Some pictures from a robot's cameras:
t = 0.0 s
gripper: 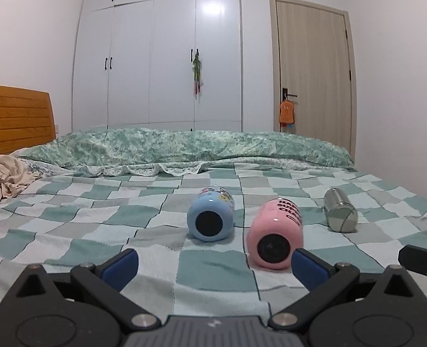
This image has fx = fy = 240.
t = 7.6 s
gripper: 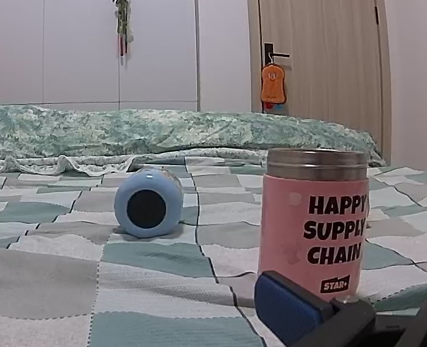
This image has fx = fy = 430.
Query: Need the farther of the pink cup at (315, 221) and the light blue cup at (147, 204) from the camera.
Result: light blue cup
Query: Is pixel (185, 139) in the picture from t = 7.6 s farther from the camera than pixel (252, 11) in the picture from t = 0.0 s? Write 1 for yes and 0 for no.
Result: 0
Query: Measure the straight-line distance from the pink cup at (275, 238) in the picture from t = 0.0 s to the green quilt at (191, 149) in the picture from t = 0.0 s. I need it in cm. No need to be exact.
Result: 83
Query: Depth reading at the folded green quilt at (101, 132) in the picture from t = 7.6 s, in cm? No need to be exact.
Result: 119
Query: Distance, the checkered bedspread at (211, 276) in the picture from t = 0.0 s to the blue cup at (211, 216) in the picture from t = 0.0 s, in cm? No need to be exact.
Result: 12
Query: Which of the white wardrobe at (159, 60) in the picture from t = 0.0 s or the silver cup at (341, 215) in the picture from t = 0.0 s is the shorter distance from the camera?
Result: silver cup
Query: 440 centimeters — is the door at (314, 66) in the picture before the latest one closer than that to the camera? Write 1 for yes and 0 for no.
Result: 1
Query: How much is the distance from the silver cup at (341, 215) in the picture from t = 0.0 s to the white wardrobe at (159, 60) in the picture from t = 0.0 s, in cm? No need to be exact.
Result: 221
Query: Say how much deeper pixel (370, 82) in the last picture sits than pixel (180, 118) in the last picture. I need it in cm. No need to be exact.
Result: 131
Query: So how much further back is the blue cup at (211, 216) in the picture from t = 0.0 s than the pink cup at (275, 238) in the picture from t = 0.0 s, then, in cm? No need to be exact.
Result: 9
